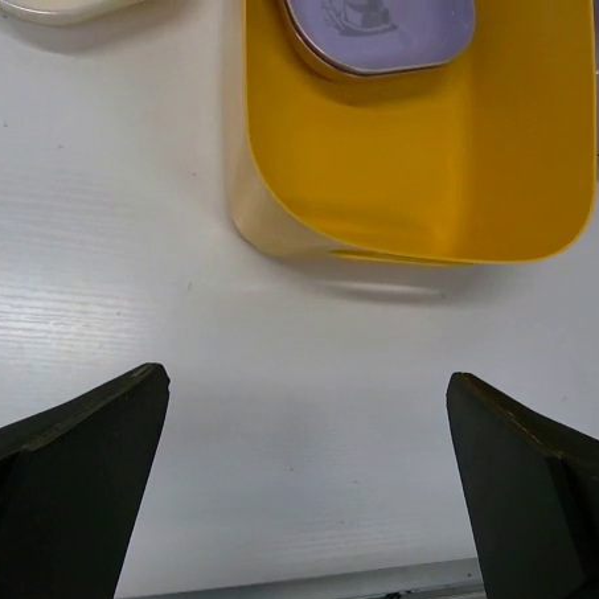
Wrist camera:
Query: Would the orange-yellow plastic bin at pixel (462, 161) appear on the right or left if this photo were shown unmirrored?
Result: Right.
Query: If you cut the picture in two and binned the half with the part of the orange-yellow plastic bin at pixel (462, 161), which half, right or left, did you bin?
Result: Right.
